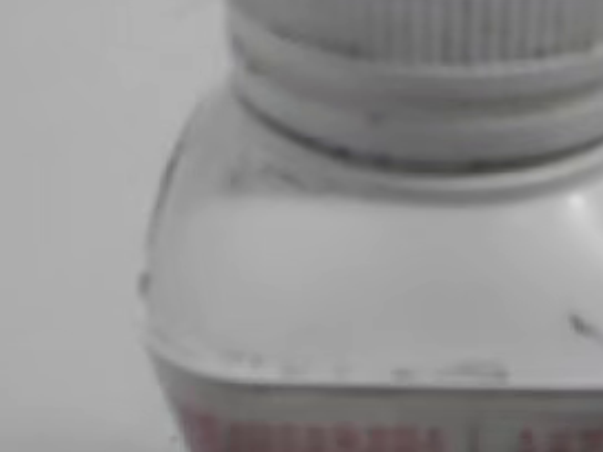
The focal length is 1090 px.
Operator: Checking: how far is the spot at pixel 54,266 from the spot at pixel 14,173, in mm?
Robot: Around 52 millimetres.
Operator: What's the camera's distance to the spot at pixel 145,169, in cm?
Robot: Around 31.3 centimetres.
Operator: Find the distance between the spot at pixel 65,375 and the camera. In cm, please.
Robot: Around 23.6 centimetres.
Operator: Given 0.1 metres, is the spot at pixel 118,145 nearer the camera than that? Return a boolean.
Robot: False
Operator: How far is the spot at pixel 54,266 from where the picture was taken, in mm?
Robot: Around 272 millimetres.
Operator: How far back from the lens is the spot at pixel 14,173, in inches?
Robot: Around 12.4 inches.
